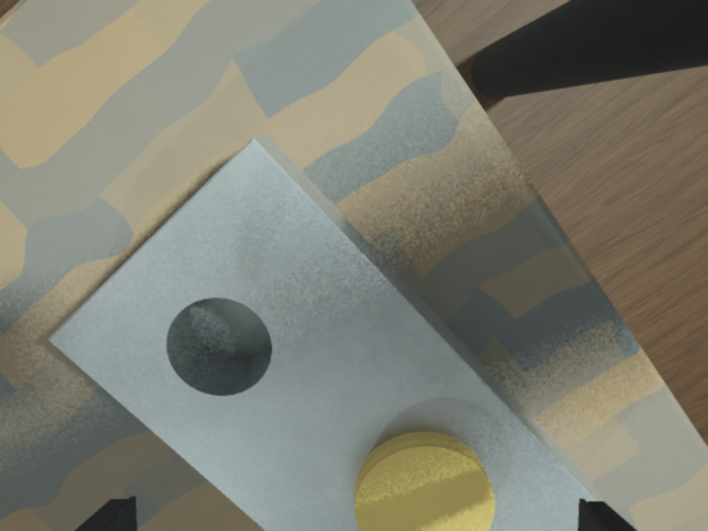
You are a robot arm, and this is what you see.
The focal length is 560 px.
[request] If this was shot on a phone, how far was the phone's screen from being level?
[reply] 14 degrees
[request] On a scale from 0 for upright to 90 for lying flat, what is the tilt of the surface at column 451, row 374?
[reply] 90 degrees
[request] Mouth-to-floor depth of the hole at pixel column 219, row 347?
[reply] 0.02 m
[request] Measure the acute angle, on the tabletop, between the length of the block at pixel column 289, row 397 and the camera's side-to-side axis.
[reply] 47 degrees
